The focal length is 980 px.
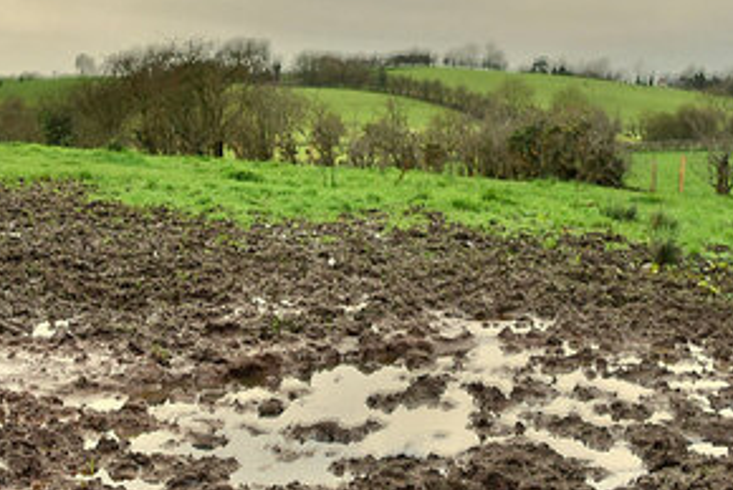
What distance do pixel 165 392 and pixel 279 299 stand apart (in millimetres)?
3739

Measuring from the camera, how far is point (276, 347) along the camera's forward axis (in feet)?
33.5

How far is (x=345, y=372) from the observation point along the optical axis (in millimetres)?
9564

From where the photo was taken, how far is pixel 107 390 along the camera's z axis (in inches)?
340

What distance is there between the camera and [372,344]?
33.8ft

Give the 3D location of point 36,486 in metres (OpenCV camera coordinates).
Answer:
(-2.26, 1.65, 6.47)

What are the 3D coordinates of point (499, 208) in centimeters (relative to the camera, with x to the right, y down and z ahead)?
(293, -80, 2230)

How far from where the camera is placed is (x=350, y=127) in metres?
39.8

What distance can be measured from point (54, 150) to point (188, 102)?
38.5 ft

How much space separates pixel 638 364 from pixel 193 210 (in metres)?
11.3

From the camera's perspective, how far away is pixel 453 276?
1412 cm

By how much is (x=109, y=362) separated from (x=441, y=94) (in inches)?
2766

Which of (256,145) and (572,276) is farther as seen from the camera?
(256,145)

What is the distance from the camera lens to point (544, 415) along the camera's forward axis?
332 inches

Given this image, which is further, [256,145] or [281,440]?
[256,145]

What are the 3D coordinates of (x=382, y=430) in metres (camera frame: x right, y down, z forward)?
(0.13, 1.53, 8.01)

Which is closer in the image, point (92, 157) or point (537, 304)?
point (537, 304)

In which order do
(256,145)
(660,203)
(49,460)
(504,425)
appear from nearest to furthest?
(49,460), (504,425), (660,203), (256,145)

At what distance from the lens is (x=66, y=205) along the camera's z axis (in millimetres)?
19065

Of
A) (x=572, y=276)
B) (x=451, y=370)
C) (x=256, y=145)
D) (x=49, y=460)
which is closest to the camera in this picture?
(x=49, y=460)

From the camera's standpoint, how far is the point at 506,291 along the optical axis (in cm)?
1317

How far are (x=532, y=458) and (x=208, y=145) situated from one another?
118 feet

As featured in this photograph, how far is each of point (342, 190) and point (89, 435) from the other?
1705 centimetres
